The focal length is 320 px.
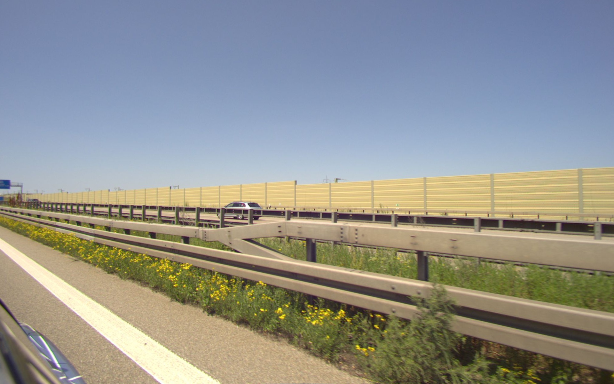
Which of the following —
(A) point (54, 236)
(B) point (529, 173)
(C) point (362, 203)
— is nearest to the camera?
(A) point (54, 236)

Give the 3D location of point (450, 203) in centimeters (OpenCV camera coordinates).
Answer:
(1191, 101, 2568)

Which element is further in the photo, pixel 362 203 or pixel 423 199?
pixel 362 203

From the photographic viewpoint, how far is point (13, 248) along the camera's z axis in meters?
9.57

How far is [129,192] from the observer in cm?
6795

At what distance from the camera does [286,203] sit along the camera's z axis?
37.8 metres

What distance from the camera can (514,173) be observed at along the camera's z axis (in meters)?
22.9

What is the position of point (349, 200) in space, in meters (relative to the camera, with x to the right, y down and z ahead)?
(4.74, 0.90, 31.98)

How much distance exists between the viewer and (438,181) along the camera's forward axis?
26.3 metres

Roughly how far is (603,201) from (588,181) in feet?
4.46

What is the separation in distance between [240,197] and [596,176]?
35621 mm

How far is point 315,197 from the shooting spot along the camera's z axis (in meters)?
34.8

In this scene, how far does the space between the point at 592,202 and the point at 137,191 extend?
6867 centimetres

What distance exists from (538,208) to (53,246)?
87.1 ft

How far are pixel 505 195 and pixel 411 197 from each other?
703 centimetres

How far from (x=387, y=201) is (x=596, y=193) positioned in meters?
14.2

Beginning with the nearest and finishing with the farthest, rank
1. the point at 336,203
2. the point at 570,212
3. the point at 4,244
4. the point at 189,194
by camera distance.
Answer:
the point at 4,244 < the point at 570,212 < the point at 336,203 < the point at 189,194

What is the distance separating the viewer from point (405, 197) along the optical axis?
1110 inches

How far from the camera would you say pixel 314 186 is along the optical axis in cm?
3502

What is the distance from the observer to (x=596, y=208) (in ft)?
65.4

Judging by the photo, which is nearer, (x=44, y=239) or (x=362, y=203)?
(x=44, y=239)

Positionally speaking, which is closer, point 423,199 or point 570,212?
point 570,212

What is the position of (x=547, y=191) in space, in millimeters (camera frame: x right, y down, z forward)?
(16579, 55, 21579)
